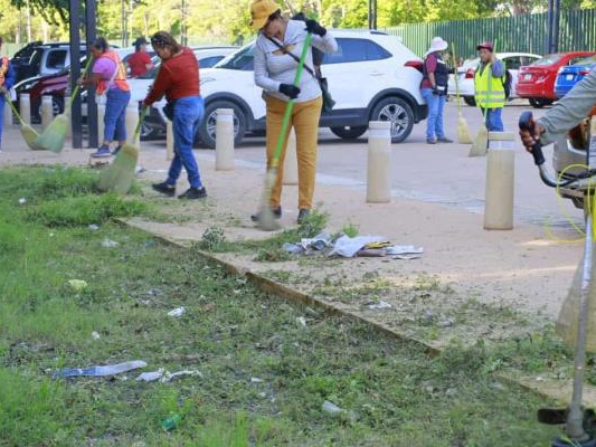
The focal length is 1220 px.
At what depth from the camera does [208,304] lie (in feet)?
24.5

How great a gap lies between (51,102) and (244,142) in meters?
4.26

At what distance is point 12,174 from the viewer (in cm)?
1452

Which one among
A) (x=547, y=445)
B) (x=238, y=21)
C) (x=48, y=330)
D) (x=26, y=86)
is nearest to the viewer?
(x=547, y=445)

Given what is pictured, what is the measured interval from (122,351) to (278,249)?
2.79 meters

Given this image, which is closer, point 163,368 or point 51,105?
point 163,368

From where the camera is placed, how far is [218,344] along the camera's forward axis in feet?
20.9

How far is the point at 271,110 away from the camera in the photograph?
33.5 feet

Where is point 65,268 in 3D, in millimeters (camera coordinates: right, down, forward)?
(-1604, 313, 8526)

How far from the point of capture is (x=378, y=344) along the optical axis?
621cm

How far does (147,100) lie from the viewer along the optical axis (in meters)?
12.3

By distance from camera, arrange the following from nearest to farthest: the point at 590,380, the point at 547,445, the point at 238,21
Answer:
1. the point at 547,445
2. the point at 590,380
3. the point at 238,21

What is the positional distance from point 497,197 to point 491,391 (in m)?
4.79

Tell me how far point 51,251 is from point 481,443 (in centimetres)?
528

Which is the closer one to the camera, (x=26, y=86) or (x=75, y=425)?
(x=75, y=425)

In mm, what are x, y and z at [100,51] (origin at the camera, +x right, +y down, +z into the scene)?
(-2790, -2424, 17406)

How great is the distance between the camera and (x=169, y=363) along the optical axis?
6.00 m

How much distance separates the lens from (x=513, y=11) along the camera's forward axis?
62.2 m

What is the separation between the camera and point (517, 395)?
16.7 ft

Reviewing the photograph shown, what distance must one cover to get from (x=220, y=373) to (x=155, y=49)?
6.97m

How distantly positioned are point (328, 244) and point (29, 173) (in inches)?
269

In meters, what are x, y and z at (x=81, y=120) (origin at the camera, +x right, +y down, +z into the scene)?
(-3.62, -1.73, 20.64)
